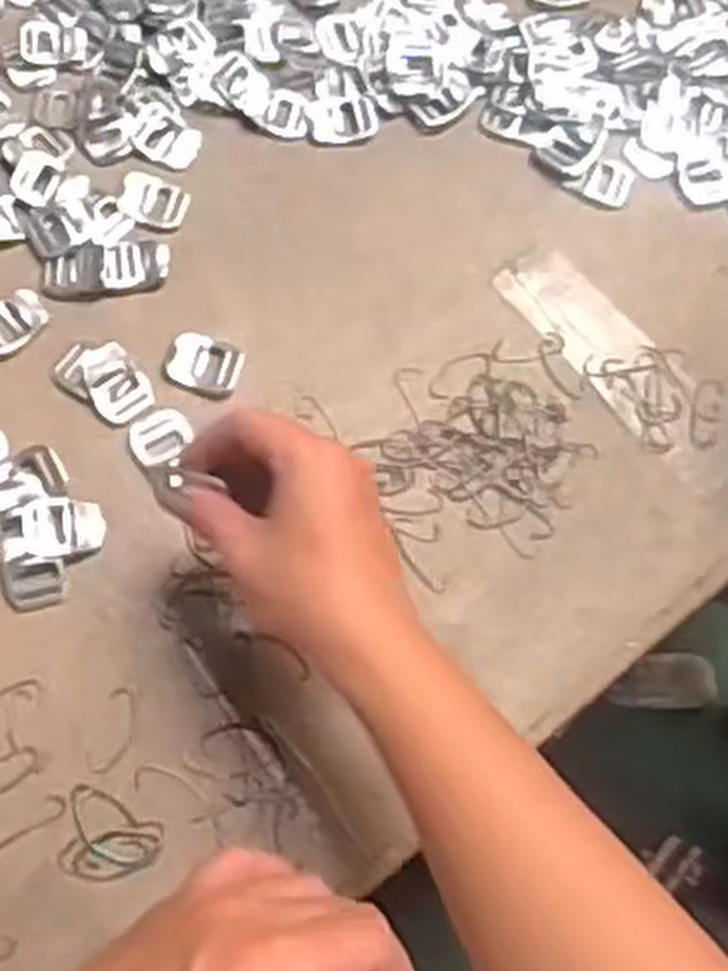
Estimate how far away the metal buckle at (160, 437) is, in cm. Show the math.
Endpoints: (126, 436), (194, 436)
Real span ≈ 3.4 cm
Span in pixels = 194 - 126 = 68 px
Focal length ≈ 1160 px
Depth = focal length · real span / span in pixels = 1160 · 3.4 / 68 = 58.0 cm
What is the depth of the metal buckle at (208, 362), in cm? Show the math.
Endpoints: (167, 352), (239, 380)
Real span ≈ 4.0 cm
Span in pixels = √((239 - 167)² + (380 - 352)²) = 77 px
Depth = focal length · real span / span in pixels = 1160 · 4.0 / 77 = 60.3 cm
